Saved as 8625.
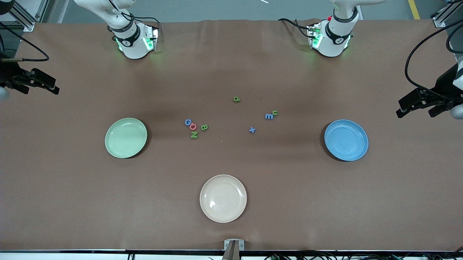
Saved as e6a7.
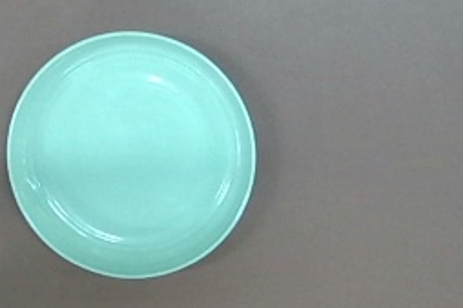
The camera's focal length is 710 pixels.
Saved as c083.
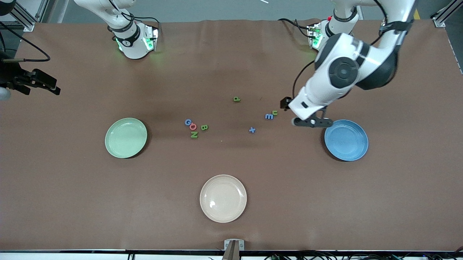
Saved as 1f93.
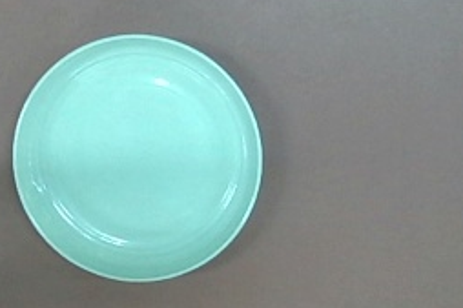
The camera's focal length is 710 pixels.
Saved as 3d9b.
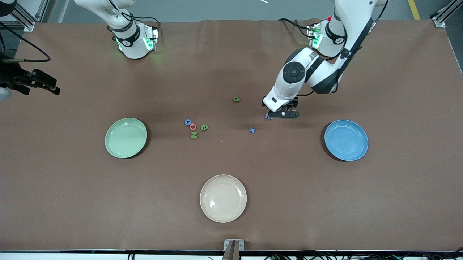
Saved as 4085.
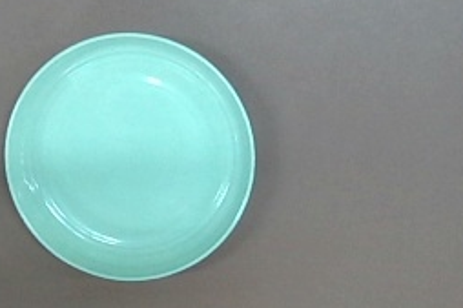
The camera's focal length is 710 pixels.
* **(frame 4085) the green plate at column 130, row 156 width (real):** 199 millimetres.
